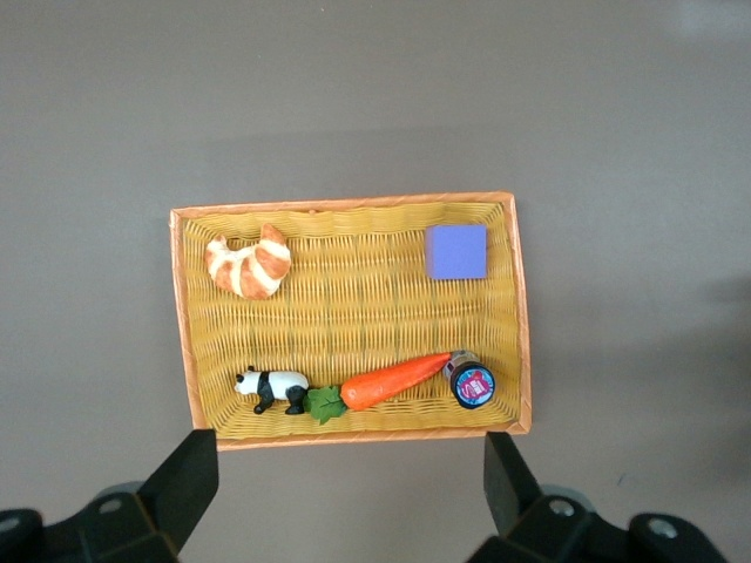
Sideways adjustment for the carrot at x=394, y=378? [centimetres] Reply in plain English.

Laterally, the carrot at x=394, y=378 lies away from the gripper tips by 2.9 centimetres right.

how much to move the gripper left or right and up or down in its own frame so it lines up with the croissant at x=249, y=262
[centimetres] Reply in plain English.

Aligning the claw with the croissant at x=249, y=262 in the gripper's own frame takes 14.2 centimetres left and 5.8 centimetres up.

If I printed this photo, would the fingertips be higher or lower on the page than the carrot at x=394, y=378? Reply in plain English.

In the photo, the fingertips appear lower than the carrot at x=394, y=378.

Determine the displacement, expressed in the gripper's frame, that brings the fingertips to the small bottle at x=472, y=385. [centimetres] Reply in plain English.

The fingertips will meet the small bottle at x=472, y=385 after a gripper-frame move of 11.2 centimetres right, 7.6 centimetres down and 33.1 centimetres forward.

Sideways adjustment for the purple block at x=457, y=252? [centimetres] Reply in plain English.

Laterally, the purple block at x=457, y=252 lies away from the gripper tips by 9.8 centimetres right.

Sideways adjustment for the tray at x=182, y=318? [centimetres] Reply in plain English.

Laterally, the tray at x=182, y=318 lies away from the gripper tips by 21.3 centimetres left.

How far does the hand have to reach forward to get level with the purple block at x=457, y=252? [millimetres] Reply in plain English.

Projected onto the approach axis, the distance from the fingertips to the purple block at x=457, y=252 comes to 358 millimetres.

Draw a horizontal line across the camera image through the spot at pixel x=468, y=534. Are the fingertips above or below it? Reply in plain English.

The fingertips appear above the spot at pixel x=468, y=534 in the camera image.

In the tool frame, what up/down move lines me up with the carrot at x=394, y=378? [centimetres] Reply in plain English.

For the arm to point straight at the carrot at x=394, y=378, its up/down shift in the gripper's own frame is 8.5 centimetres down.

